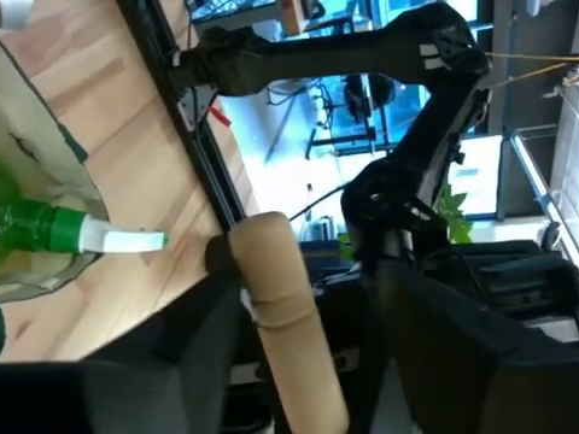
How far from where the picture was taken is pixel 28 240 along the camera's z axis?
0.247 meters

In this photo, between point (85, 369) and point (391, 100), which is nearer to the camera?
point (85, 369)

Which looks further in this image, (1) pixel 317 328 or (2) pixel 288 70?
(2) pixel 288 70

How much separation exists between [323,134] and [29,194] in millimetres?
4789

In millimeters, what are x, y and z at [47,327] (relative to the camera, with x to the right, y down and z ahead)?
(-239, 109, 380)

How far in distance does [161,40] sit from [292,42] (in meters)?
0.207

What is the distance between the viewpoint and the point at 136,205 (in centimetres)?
52.1

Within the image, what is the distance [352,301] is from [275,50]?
410 millimetres

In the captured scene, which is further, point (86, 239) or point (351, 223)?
point (351, 223)

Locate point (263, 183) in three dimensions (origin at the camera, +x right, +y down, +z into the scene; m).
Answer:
(-0.209, -0.266, 3.146)

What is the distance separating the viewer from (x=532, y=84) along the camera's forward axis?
390.2 centimetres

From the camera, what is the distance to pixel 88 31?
461 mm

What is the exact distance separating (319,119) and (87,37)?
4.638 metres

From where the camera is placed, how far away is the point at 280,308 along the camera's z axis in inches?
4.05

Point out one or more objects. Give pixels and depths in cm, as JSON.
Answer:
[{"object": "wooden tool handle", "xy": [276, 306], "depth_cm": 10.3}, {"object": "green-and-white bottle", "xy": [11, 226], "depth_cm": 24.4}]

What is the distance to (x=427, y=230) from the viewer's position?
0.856 feet

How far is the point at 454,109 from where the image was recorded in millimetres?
350

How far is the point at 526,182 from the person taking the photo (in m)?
4.161
